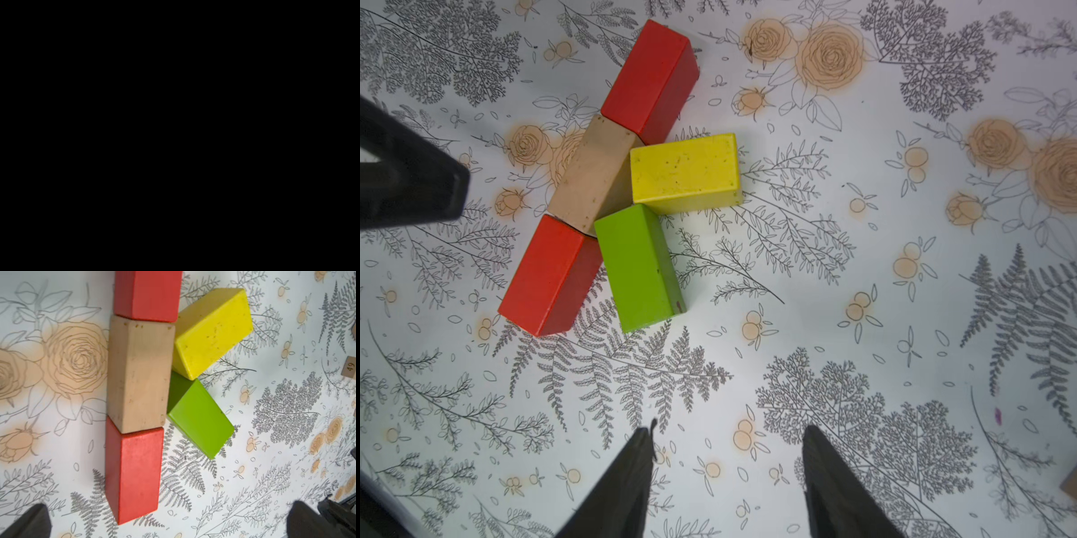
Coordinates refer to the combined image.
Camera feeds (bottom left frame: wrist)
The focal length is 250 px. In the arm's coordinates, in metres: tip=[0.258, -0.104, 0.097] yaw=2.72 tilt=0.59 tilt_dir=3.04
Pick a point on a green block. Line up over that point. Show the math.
Green block: pixel (198, 417)
Spot straight below the gripper: (108, 438)
Gap right in the image ≈ 0.058 m
Gap up in the image ≈ 0.003 m
Image right, in the arm's axes = (cos(yaw), sin(yaw)) = (cos(2.72), sin(2.72)) = (-0.912, 0.409)
Image up, in the arm's axes = (-sin(yaw), cos(yaw)) = (-0.409, -0.912)
Move = gap right × image right + gap up × image up = 0.058 × (-0.912, 0.409) + 0.003 × (-0.409, -0.912) = (-0.054, 0.021) m
Goal = tip + move = (0.258, -0.104) + (-0.054, 0.021) = (0.204, -0.083) m
Length of the move = √((-0.054)² + 0.021²) = 0.058 m
Lined up before the move (within 0.02 m)? 0.058 ≥ 0.02, so no
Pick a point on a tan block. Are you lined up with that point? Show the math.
Tan block: pixel (138, 374)
Spot straight below the gripper: (108, 438)
Gap right in the image ≈ 0.015 m
Gap up in the image ≈ 0.038 m
Image right, in the arm's axes = (cos(yaw), sin(yaw)) = (cos(2.72), sin(2.72)) = (-0.912, 0.409)
Image up, in the arm's axes = (-sin(yaw), cos(yaw)) = (-0.409, -0.912)
Move = gap right × image right + gap up × image up = 0.015 × (-0.912, 0.409) + 0.038 × (-0.409, -0.912) = (-0.029, -0.029) m
Goal = tip + move = (0.258, -0.104) + (-0.029, -0.029) = (0.229, -0.133) m
Length of the move = √((-0.029)² + (-0.029)²) = 0.041 m
Lined up (within 0.02 m)? 0.041 ≥ 0.02, so no
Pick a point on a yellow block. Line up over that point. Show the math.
Yellow block: pixel (212, 330)
Spot straight below the gripper: (108, 438)
Gap right in the image ≈ 0.066 m
Gap up in the image ≈ 0.057 m
Image right, in the arm's axes = (cos(yaw), sin(yaw)) = (cos(2.72), sin(2.72)) = (-0.912, 0.409)
Image up, in the arm's axes = (-sin(yaw), cos(yaw)) = (-0.409, -0.912)
Move = gap right × image right + gap up × image up = 0.066 × (-0.912, 0.409) + 0.057 × (-0.409, -0.912) = (-0.084, -0.025) m
Goal = tip + move = (0.258, -0.104) + (-0.084, -0.025) = (0.174, -0.129) m
Length of the move = √((-0.084)² + (-0.025)²) = 0.088 m
Lined up before the move (within 0.02 m)? 0.088 ≥ 0.02, so no
